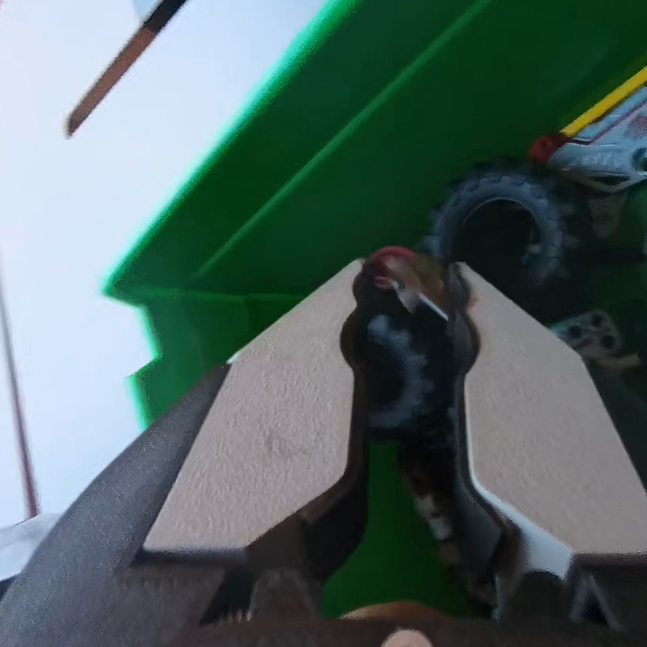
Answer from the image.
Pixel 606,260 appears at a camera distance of 15.1 centimeters.
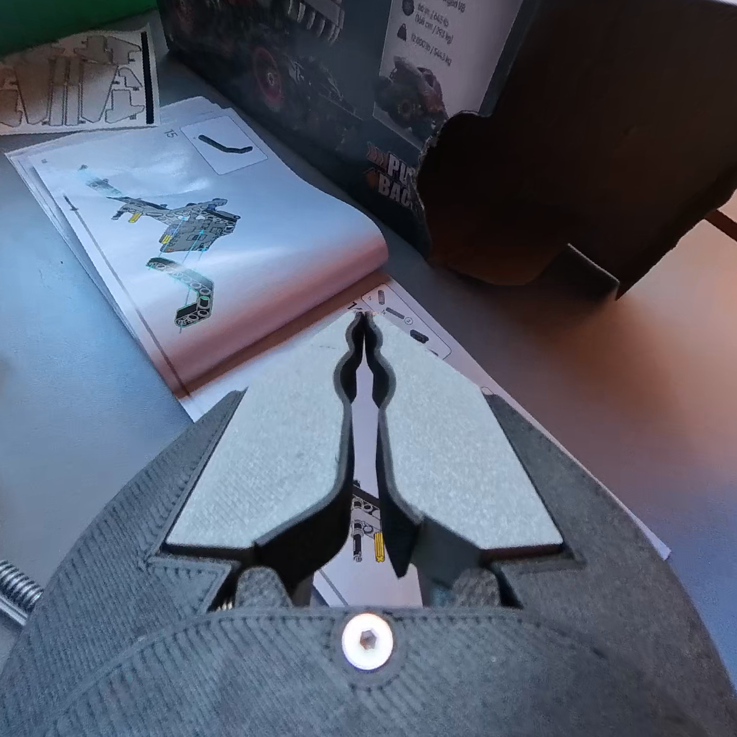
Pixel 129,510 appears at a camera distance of 7.0 centimeters.
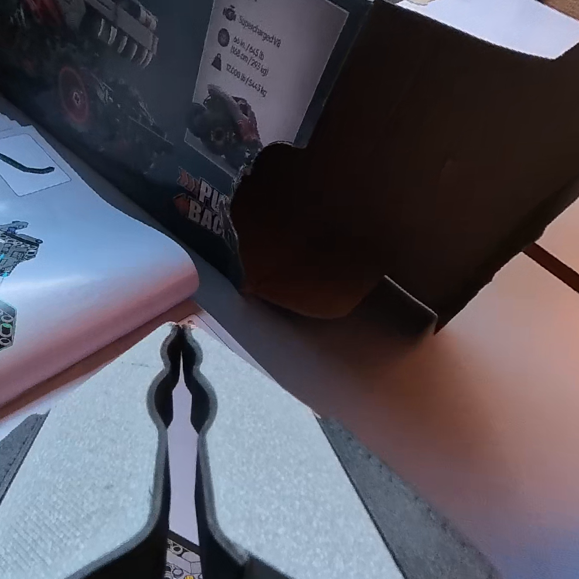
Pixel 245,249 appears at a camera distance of 28.2 centimeters.
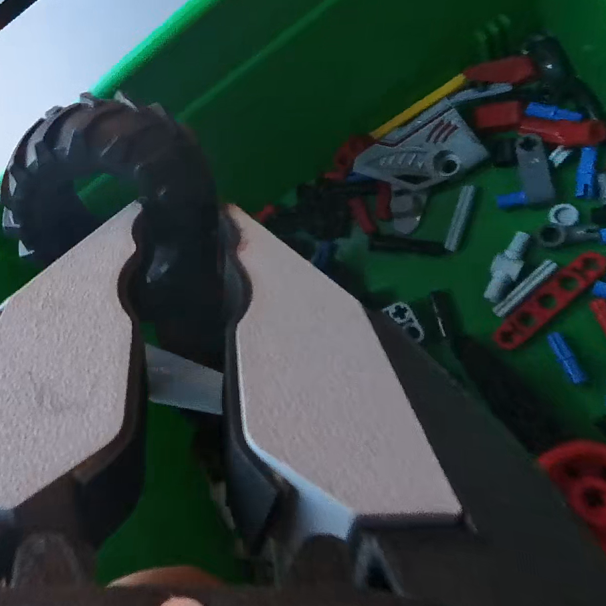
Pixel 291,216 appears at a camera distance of 21.5 centimeters.
